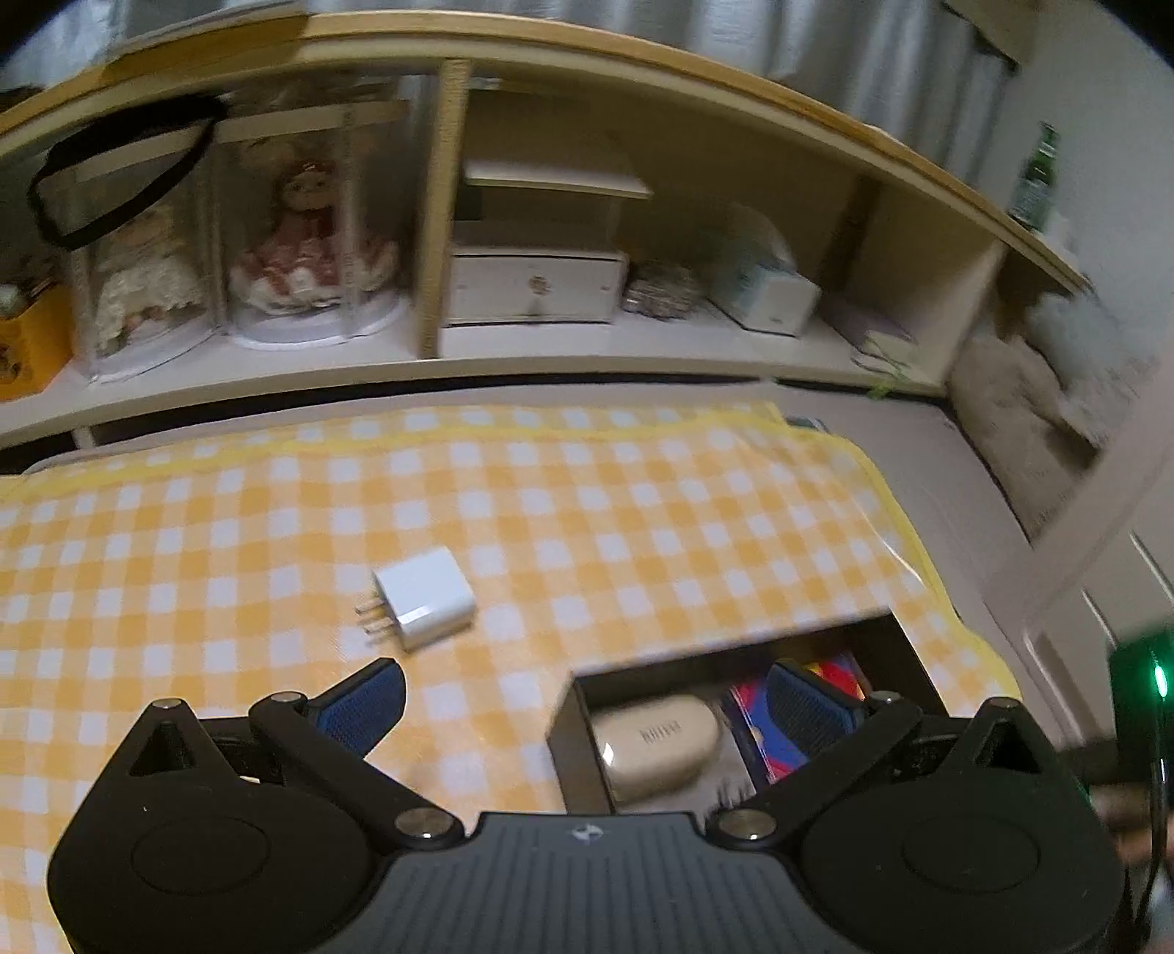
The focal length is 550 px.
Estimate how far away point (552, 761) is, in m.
0.254
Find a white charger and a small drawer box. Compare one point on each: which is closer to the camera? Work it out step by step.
White charger: pixel (426, 598), depth ≈ 26.6 cm
Small drawer box: pixel (536, 283), depth ≈ 47.5 cm
Depths: 26.6 < 47.5
Closer: white charger
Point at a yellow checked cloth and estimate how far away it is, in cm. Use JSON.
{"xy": [587, 514], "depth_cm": 35.4}
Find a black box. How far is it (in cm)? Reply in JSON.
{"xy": [580, 741], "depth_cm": 20.9}
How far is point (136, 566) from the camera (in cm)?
24.6
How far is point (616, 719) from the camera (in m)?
0.238
